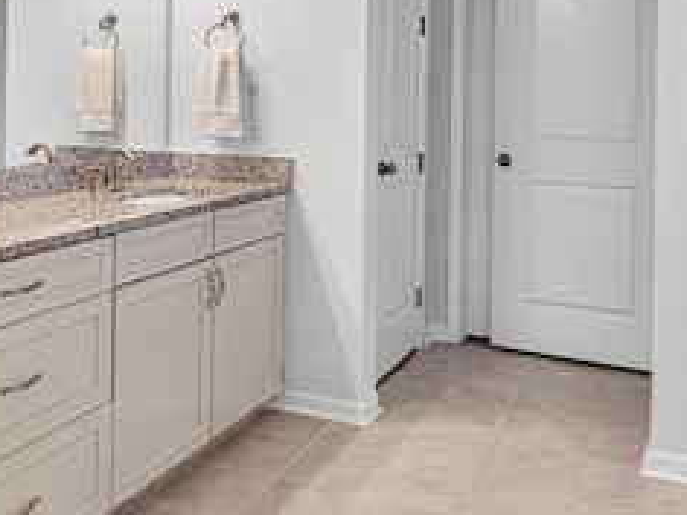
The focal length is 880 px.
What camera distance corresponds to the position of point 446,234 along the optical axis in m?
4.08

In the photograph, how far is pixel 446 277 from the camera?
4.13 metres

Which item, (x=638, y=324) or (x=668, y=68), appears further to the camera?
(x=638, y=324)

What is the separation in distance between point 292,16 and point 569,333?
1832mm

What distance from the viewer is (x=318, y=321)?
3.27 m

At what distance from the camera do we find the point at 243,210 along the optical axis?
292cm

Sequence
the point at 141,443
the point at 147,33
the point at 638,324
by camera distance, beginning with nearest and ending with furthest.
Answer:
the point at 141,443
the point at 147,33
the point at 638,324

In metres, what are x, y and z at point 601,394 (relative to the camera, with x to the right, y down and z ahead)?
(1.00, 0.51, 3.56)

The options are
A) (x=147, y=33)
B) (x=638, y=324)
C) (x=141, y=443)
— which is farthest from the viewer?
(x=638, y=324)

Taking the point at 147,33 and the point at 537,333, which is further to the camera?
the point at 537,333

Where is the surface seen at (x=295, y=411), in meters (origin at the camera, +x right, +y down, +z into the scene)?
(-0.18, 0.54, 3.36)

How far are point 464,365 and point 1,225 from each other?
2197mm

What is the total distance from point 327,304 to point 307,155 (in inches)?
21.3

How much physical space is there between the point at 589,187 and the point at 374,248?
1080 mm

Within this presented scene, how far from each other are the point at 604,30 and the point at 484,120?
0.66 meters

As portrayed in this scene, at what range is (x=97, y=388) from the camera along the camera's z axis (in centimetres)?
228

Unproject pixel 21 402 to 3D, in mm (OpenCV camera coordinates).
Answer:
(-715, 311, 2021)

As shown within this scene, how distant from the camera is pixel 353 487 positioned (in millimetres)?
2772

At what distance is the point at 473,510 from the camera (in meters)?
2.63

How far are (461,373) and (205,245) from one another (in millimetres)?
1477

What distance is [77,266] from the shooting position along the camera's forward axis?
2.15 meters

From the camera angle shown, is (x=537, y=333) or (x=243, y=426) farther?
(x=537, y=333)

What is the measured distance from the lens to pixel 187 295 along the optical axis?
8.67ft
